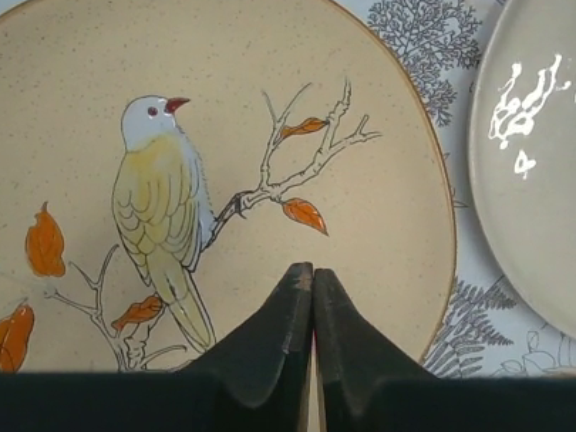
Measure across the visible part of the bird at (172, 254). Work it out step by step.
Real span ≈ 10.5 cm
Endpoints: (137, 98), (192, 344)
Span in the image = √((192 - 137)² + (344 - 98)²) = 252 px
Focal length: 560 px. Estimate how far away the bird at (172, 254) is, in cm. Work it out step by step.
Depth = focal length · real span / span in the image = 560 · 10.5 / 252 = 23.3 cm
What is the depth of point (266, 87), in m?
0.217
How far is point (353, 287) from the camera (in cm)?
23.4
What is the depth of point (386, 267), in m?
0.229
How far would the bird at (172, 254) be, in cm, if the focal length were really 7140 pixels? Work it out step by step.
Depth = focal length · real span / span in the image = 7140 · 10.5 / 252 = 297.5 cm
